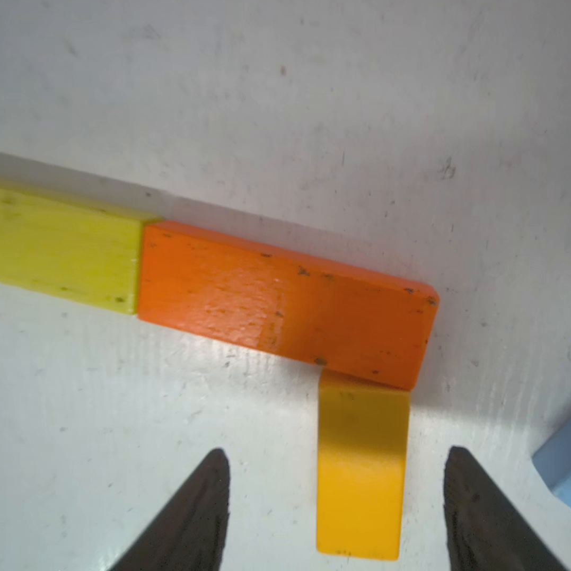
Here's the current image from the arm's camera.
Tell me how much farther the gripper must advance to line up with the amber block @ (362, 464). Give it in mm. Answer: ~11 mm
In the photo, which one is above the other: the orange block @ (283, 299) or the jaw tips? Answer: the orange block @ (283, 299)
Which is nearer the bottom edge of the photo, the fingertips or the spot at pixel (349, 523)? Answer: the spot at pixel (349, 523)
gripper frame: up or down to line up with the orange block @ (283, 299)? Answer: up
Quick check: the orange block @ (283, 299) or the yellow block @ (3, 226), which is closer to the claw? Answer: the orange block
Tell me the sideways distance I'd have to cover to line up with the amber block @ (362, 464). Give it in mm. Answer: right 10 mm
